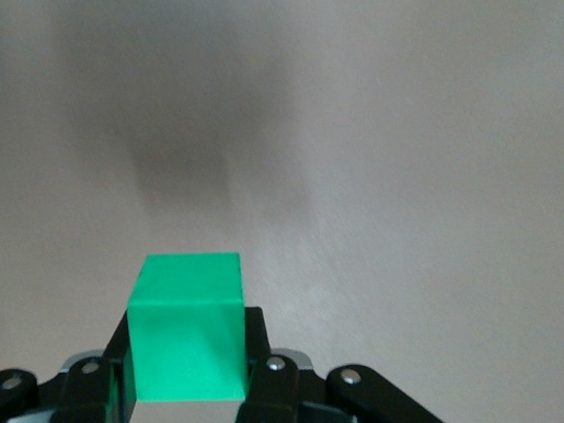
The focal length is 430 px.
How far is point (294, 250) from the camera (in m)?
0.24
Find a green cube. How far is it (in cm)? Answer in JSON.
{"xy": [187, 336], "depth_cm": 12.4}
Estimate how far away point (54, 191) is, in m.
0.25
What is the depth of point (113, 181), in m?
0.24
